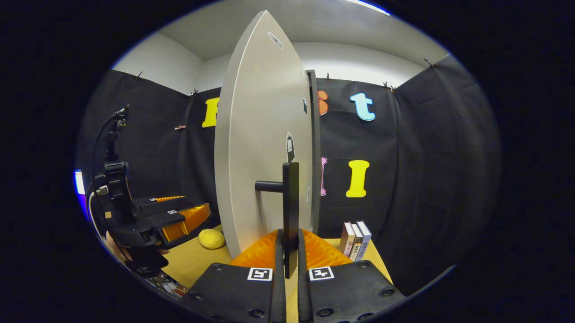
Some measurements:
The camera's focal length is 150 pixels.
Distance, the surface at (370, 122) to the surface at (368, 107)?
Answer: 12.9cm
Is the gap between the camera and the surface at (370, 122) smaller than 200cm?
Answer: yes
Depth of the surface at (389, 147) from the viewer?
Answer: 81.8cm
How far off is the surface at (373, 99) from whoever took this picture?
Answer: 82.6cm
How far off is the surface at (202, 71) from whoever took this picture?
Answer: 111.1cm
